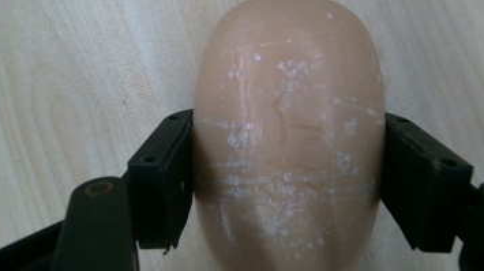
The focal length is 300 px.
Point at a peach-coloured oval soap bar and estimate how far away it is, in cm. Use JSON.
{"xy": [289, 117], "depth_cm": 7.0}
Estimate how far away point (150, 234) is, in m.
0.07
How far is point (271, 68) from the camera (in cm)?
7.1
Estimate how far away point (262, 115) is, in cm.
7.0
